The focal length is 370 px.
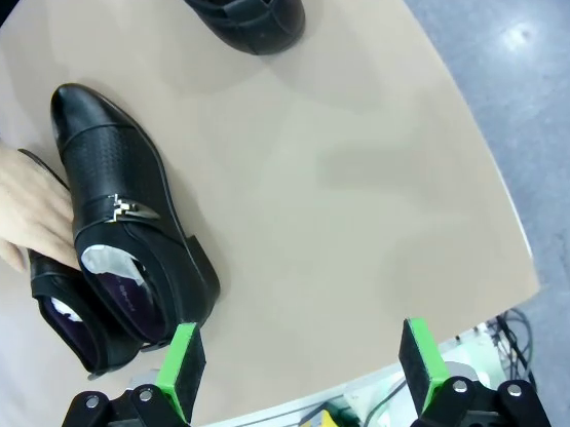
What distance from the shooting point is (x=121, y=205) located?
0.935 ft

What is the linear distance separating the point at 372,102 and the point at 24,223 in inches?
12.86

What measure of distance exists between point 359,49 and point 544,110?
1091 millimetres

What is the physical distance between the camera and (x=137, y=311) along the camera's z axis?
28.9cm

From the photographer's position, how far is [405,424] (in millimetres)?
464

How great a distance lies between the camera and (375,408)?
517 mm

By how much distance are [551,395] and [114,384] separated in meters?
1.757

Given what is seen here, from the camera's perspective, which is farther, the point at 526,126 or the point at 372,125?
the point at 526,126

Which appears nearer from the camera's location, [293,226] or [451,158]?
[451,158]

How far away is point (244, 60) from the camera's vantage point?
30.4 centimetres

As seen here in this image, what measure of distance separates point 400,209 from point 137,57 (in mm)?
284

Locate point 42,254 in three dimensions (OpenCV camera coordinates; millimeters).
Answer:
(-228, 36, 299)

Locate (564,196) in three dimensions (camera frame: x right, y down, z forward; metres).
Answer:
(0.976, -0.067, 1.051)

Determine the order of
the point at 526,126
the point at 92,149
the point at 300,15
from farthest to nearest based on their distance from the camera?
1. the point at 526,126
2. the point at 92,149
3. the point at 300,15

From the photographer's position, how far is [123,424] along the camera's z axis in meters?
0.083

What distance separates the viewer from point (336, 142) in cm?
30.9

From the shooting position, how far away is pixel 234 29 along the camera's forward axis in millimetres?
220

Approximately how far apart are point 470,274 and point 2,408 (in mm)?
966

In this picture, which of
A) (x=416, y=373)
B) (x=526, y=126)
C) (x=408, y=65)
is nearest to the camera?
(x=416, y=373)

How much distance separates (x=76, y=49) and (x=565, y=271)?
1546 mm

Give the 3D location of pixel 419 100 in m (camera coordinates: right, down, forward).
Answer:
(0.110, -0.094, 0.285)

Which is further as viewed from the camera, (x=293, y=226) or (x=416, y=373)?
(x=293, y=226)

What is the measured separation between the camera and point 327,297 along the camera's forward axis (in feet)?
1.155
